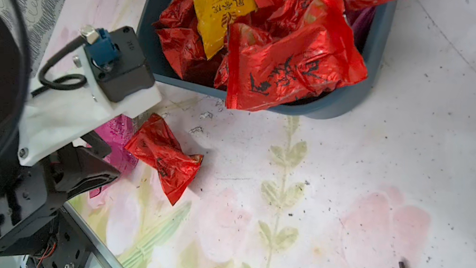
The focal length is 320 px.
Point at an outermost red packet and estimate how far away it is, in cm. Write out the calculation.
Location: (153, 145)
Edges: (136, 132), (190, 182)
Span in the image = √((190 − 136)² + (182 − 132)²) = 74 px
Real span ≈ 7.7 cm
Distance = focal length × real span / span in the image = 320 × 7.7 / 74 = 33.3 cm
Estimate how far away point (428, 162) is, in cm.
22.1
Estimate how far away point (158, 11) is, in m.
0.35
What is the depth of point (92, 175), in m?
0.24
